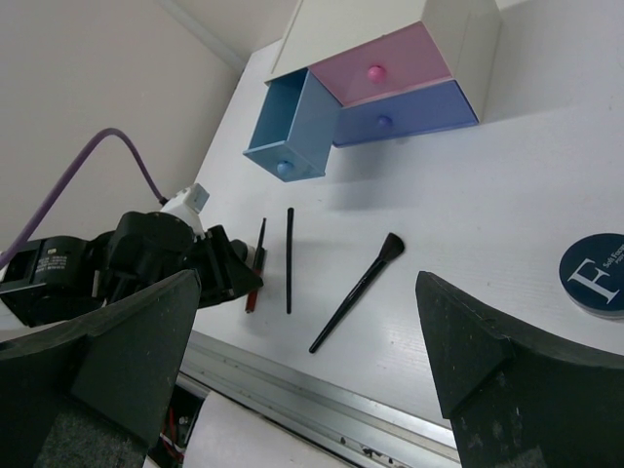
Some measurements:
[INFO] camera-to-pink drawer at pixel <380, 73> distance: 0.42 meters
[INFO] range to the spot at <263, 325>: 0.55 meters
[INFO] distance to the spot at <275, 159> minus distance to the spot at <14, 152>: -0.25 meters
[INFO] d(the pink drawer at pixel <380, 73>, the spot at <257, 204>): 0.34 meters
